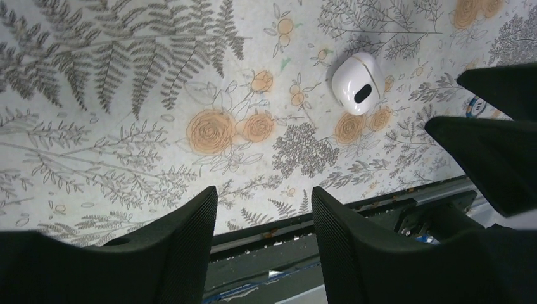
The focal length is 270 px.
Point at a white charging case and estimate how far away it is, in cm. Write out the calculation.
Position in the image: (358, 83)
Edges: (338, 99), (379, 67)
Size in the image = √((379 - 338)² + (99 - 67)²) = 52 px
True size ≈ 4.4 cm
Distance from the camera = focal length · true size / size in the image = 270 · 4.4 / 52 = 22.8 cm
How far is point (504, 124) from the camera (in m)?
0.16
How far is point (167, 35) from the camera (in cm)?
17.3
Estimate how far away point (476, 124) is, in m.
0.17
